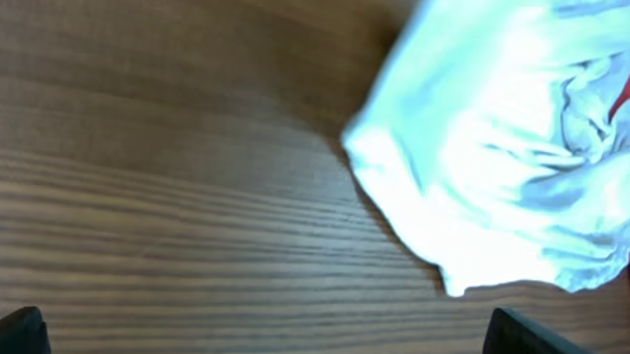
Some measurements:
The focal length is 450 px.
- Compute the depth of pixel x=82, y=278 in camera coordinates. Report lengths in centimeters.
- 21.2 centimeters
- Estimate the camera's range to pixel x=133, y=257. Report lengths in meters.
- 0.228 meters
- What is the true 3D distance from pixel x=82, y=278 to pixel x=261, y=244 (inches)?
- 4.1 inches
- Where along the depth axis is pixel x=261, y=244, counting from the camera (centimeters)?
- 27.6 centimeters
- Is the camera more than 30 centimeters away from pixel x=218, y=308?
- no
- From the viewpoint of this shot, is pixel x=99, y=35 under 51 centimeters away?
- yes
